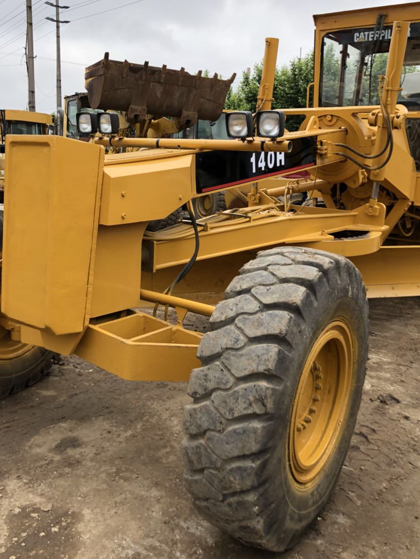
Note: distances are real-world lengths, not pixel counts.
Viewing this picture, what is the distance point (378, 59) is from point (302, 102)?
38.5 ft

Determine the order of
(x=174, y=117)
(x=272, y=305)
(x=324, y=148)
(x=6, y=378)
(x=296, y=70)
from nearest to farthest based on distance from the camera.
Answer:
(x=272, y=305) < (x=6, y=378) < (x=324, y=148) < (x=174, y=117) < (x=296, y=70)

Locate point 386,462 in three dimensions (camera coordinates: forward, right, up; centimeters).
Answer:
(335, 105, -109)

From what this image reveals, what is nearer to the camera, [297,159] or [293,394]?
[293,394]

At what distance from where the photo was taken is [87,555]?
249 cm

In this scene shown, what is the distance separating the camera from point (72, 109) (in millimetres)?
14165

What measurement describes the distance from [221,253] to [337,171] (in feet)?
6.27

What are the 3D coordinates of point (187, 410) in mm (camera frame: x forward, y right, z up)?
(2294, -91, -533)

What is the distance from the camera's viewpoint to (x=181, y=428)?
3.61m

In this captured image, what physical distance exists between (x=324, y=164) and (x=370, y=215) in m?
0.80

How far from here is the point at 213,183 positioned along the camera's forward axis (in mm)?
3473

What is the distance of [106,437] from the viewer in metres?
3.49

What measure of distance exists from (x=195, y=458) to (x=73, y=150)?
1401 mm

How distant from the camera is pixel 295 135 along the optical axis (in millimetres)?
4301

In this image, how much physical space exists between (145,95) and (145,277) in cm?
218

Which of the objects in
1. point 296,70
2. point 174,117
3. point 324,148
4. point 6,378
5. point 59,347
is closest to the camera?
point 59,347

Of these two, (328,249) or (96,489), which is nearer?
(96,489)

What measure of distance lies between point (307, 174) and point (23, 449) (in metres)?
3.41

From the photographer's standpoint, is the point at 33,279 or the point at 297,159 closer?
the point at 33,279

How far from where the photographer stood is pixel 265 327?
2.25m

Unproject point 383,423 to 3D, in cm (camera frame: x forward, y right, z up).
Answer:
(383, 119, -98)

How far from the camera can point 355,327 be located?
9.58 feet

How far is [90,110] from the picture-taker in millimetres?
11890
